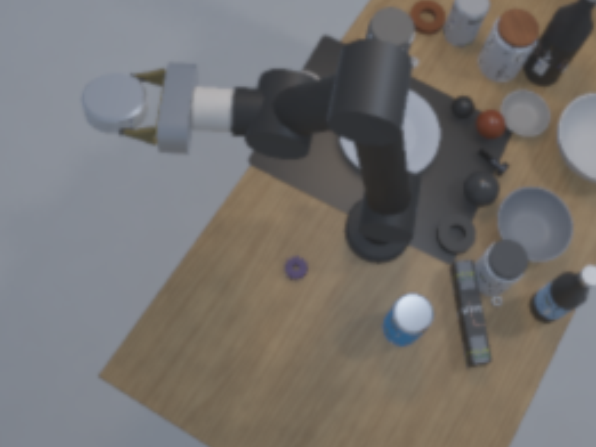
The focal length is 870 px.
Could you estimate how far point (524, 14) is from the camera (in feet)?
5.049

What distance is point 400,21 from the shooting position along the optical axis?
1526 mm

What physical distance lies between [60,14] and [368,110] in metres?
1.830

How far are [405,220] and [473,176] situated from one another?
23.9cm

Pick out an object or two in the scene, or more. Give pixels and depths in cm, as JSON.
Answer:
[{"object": "jar", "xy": [508, 44], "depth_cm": 153.0}, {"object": "can", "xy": [115, 103], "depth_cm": 120.6}, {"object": "bowl", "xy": [535, 222], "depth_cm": 157.6}, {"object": "box", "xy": [469, 313], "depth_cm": 147.8}]

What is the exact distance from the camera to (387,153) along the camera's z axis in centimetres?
114.2

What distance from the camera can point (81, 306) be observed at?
7.685 feet

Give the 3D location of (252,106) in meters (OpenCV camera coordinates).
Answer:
(-0.060, -0.161, 1.198)

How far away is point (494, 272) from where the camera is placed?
142.3cm

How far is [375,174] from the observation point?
1.205 metres

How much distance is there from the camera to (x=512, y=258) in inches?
56.05

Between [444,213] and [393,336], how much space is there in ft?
0.855

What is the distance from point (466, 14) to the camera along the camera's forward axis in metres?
1.567

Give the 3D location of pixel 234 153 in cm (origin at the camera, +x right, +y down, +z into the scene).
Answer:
(-17.3, -19.8, 248.7)
